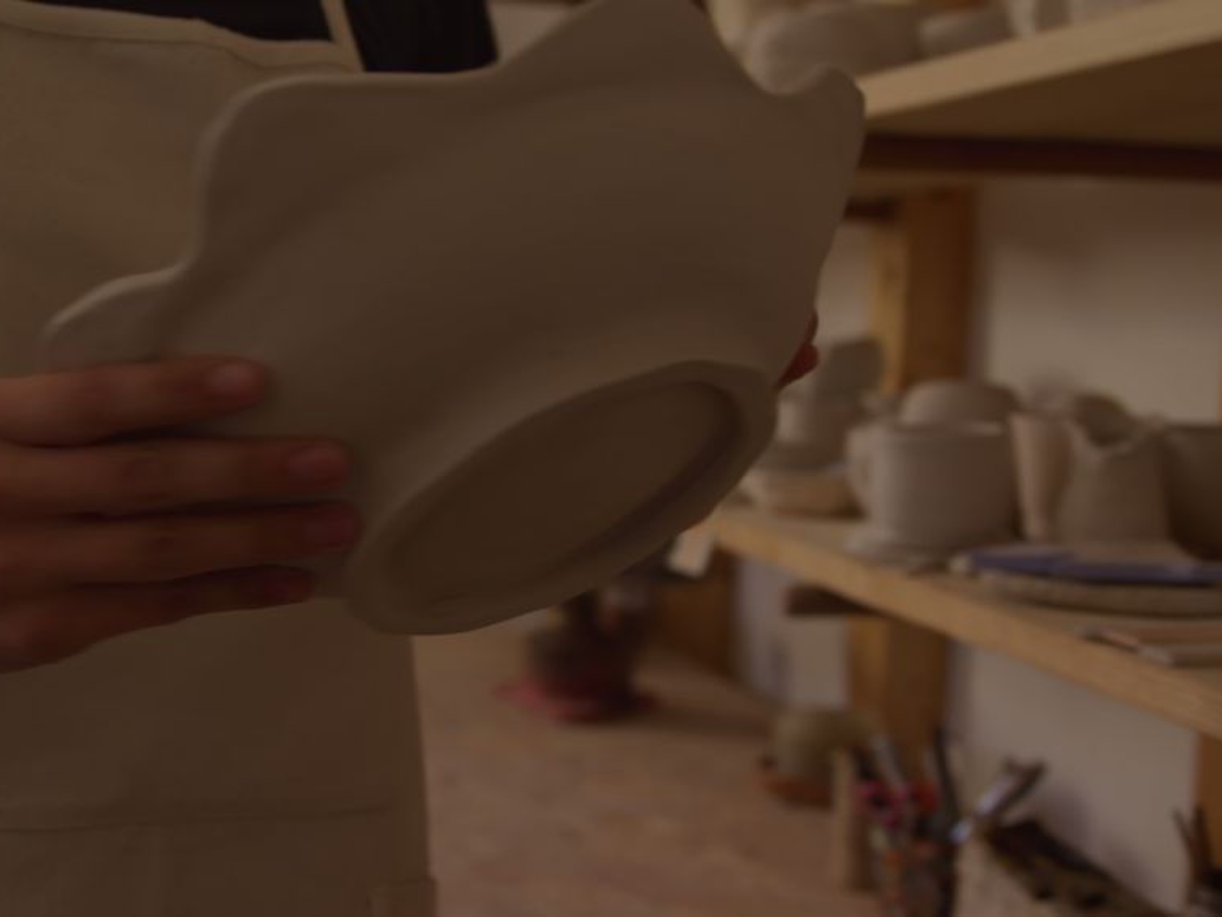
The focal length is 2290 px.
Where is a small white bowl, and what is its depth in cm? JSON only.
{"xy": [799, 493], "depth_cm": 165.0}
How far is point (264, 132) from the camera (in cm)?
77.7
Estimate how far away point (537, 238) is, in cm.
80.6
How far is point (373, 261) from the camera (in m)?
0.800
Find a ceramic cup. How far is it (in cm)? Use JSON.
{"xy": [936, 489], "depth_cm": 141.7}
